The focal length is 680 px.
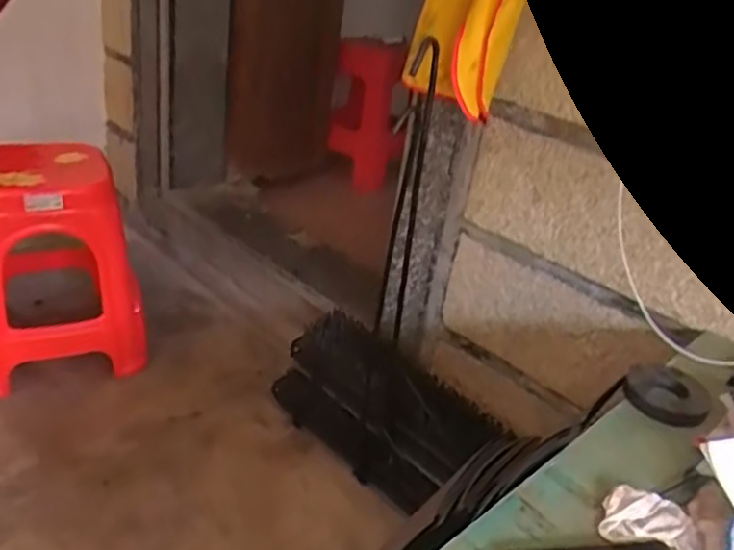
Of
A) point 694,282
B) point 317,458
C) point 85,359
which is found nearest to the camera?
point 694,282

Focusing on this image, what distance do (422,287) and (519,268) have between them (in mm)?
241

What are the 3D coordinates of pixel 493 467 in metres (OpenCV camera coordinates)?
(0.126, 0.191, 0.675)

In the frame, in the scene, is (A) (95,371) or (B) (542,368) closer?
(B) (542,368)

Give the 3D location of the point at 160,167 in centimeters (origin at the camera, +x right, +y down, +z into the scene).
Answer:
(-63.2, -32.8, 208.2)

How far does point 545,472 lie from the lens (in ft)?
2.280

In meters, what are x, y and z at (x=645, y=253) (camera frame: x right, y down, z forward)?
(0.421, -0.033, 1.032)

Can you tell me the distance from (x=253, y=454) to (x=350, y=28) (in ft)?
5.680

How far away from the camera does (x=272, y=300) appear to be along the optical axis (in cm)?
173.6

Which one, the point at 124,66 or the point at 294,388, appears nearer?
the point at 294,388

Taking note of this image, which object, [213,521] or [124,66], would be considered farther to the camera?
[124,66]

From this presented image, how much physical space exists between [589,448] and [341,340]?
0.786m

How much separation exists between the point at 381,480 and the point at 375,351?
27.8 cm

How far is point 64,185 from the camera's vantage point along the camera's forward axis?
1.408m

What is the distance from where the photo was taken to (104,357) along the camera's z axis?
161.2 cm

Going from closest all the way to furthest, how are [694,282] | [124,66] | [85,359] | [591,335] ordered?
[694,282], [591,335], [85,359], [124,66]

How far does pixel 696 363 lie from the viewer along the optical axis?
2.939ft

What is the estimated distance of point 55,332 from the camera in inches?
60.85

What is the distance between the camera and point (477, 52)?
0.947 metres

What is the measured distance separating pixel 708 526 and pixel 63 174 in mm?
1366

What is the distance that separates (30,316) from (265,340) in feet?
2.167

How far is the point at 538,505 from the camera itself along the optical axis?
65.8 cm

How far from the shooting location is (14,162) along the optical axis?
1444 millimetres
